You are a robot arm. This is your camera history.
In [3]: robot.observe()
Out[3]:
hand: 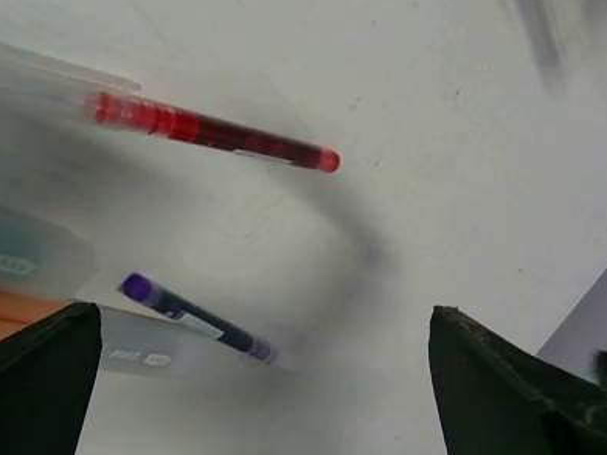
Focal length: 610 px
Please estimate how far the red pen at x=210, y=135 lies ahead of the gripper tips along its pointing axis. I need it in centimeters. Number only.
7.3
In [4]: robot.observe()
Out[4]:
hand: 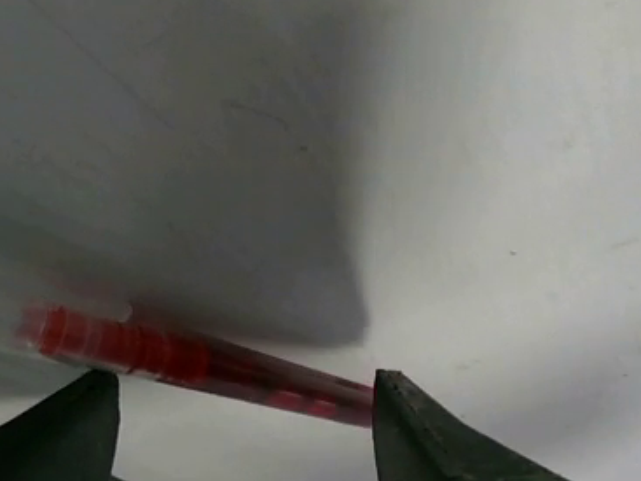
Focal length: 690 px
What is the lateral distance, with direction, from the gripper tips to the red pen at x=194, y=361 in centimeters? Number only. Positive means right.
-0.9
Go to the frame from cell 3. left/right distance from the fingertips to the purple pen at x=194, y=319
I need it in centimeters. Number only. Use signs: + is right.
-3.2
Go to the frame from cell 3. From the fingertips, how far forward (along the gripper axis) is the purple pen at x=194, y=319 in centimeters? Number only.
5.6
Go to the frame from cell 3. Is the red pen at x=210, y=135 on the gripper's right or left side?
left
